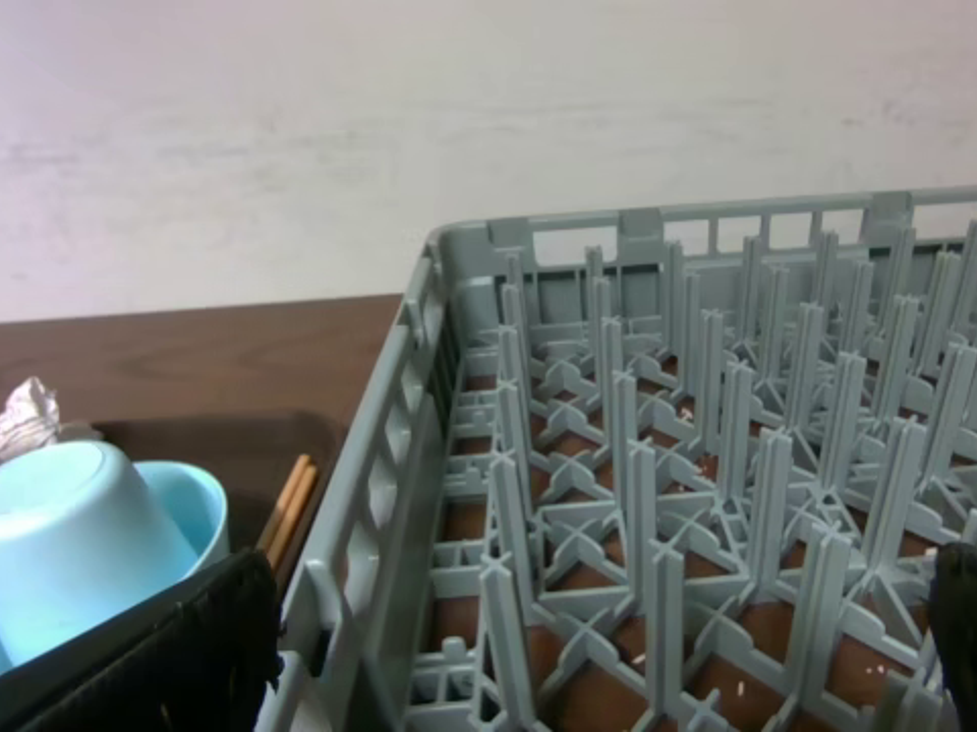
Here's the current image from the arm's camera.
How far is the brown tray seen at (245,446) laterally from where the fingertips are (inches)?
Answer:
Left 8.6 in
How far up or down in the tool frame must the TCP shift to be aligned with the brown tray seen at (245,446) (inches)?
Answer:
Down 5.8 in
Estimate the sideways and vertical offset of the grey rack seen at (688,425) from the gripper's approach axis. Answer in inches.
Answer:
Right 2.2 in, then down 5.0 in
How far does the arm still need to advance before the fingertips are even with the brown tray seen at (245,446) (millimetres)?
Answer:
281 mm
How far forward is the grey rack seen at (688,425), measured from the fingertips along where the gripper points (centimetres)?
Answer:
27.1 cm
